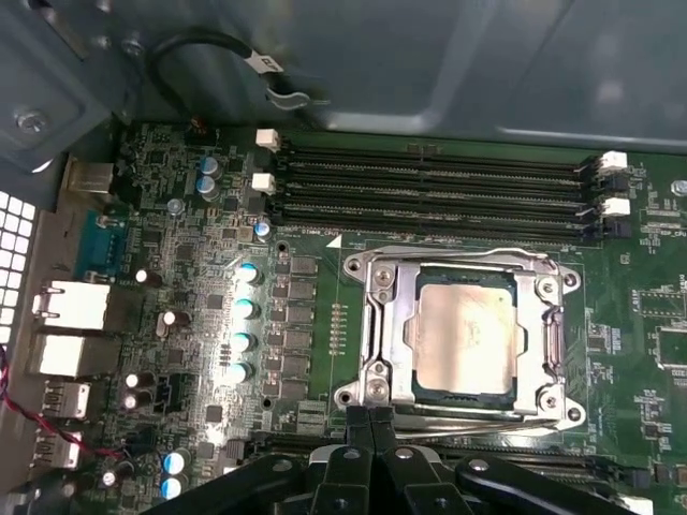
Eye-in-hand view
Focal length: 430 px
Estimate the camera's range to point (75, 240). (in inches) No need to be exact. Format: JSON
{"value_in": 7}
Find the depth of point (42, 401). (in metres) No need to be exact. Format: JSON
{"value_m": 0.16}
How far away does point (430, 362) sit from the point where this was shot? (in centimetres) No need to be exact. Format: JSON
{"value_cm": 17}
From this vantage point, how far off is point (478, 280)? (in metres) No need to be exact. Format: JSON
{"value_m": 0.18}
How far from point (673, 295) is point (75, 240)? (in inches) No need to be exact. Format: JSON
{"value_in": 10}
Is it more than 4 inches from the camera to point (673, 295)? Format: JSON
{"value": true}
